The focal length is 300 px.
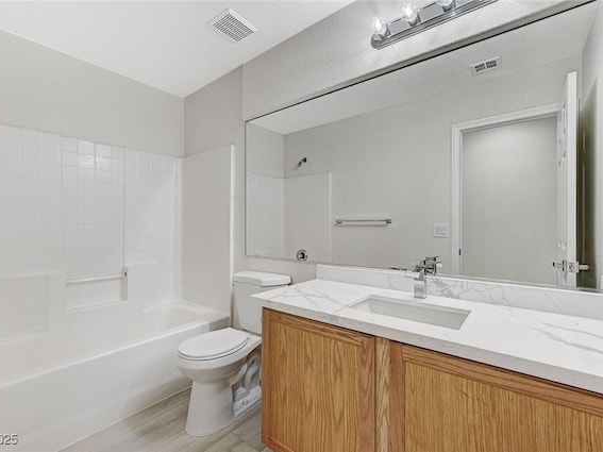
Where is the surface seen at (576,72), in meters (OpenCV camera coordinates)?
(1.07, -0.59, 1.17)

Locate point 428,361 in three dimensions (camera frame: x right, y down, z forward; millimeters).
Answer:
(398, 425, 946)

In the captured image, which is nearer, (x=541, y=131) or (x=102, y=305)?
(x=541, y=131)

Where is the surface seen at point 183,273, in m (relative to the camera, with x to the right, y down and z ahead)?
(-1.17, 0.47, 2.92)

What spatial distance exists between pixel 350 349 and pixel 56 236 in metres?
2.27

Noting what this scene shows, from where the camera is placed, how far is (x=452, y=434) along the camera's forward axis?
2.93 feet

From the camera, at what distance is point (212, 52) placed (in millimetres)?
2231

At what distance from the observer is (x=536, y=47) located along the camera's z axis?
1258 millimetres

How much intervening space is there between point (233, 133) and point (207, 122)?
0.40 meters

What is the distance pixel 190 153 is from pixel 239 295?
1.55m

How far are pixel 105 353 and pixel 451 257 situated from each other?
2030 mm

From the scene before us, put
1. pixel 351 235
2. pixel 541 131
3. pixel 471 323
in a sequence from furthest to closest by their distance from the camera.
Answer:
pixel 351 235 → pixel 541 131 → pixel 471 323

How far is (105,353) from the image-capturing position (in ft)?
5.84

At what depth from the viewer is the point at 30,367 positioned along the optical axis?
190 cm

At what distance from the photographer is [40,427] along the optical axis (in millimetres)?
1526

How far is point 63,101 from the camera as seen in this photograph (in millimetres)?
2204

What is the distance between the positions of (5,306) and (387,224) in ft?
8.15

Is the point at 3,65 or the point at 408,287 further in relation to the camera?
the point at 3,65

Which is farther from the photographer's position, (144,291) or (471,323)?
(144,291)

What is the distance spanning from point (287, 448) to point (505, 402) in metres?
0.94

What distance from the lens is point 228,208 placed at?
98.4 inches

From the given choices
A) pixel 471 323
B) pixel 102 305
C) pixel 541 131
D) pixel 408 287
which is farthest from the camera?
pixel 102 305

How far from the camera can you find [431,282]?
1.47 metres
